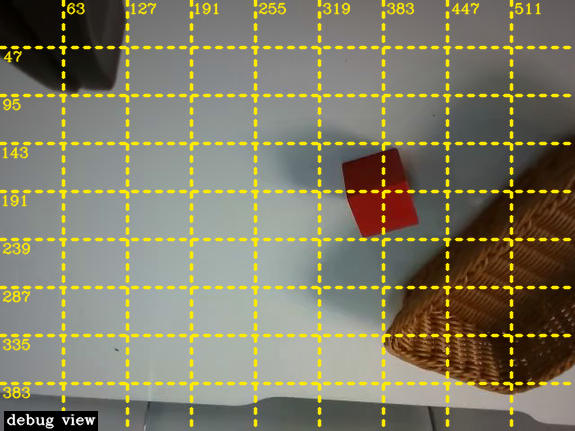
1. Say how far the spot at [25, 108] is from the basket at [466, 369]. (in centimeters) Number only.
48.4
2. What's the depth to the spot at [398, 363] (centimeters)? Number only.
67.3
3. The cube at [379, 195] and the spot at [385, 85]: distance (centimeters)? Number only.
8.5
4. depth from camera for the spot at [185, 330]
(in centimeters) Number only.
62.8
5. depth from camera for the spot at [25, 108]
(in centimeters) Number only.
43.5
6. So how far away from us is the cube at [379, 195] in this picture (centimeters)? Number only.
42.6
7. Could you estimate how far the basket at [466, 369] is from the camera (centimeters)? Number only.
57.4
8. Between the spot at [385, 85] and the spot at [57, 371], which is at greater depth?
spot at [57, 371]
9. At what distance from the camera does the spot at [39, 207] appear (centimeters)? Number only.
50.3
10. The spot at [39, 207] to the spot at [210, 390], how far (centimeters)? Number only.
34.1
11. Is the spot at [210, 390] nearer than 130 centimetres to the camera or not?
yes
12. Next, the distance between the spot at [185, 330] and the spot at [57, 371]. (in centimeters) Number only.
18.7
